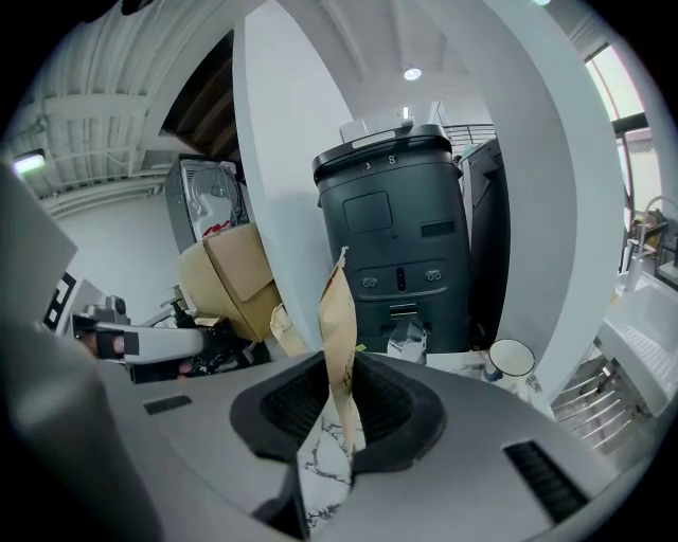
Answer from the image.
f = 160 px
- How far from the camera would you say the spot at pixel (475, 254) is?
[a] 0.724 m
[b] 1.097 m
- [a]
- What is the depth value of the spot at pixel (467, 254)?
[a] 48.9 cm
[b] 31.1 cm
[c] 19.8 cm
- [a]
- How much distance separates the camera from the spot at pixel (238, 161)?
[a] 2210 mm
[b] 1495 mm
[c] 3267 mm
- [b]
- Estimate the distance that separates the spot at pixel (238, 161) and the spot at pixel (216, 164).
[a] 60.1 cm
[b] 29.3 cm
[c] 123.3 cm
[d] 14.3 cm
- [a]
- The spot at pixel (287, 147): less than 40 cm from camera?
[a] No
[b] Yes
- [a]
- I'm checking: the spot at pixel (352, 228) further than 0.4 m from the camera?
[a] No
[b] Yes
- [b]
